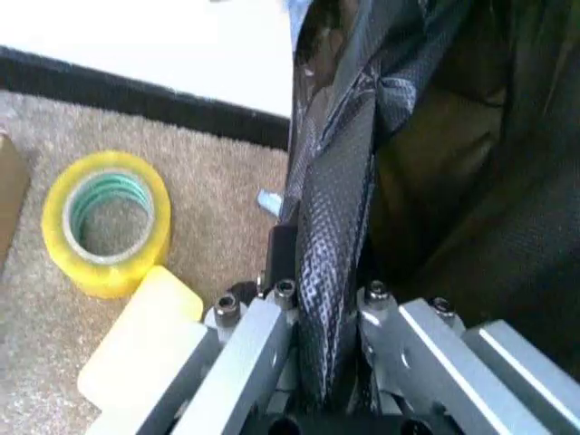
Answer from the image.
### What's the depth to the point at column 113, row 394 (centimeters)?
~27.3 centimeters

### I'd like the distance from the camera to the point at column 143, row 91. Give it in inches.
~14.9 inches

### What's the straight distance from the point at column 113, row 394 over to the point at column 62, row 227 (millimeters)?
~137 millimeters

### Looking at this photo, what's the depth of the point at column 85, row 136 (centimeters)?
~37.6 centimeters

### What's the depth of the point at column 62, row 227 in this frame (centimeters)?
~29.6 centimeters

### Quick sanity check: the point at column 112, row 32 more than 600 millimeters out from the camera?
no

